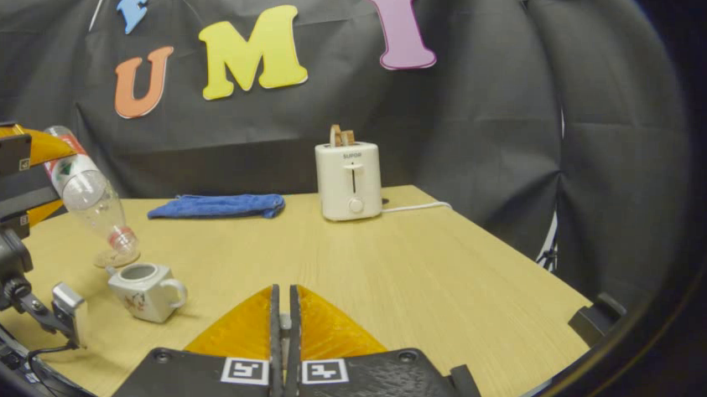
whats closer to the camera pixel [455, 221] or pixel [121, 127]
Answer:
That's pixel [455, 221].
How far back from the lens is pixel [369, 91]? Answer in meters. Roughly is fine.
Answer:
Depth: 0.66 m.
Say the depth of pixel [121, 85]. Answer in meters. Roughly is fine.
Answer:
The depth is 0.67 m.
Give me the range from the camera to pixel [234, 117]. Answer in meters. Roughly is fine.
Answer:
0.70 m, roughly.
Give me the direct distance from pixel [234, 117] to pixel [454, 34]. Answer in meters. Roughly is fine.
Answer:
The distance is about 0.71 m.
